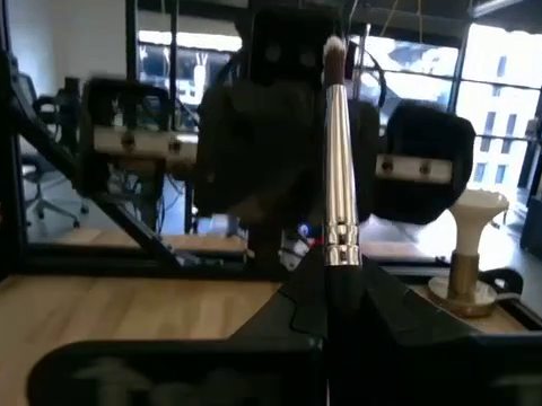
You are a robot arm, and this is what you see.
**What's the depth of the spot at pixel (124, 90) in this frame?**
7.2 in

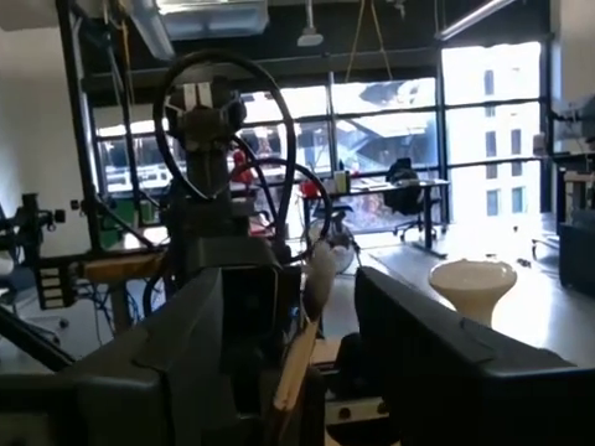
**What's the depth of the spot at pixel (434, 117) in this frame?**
186.7 in

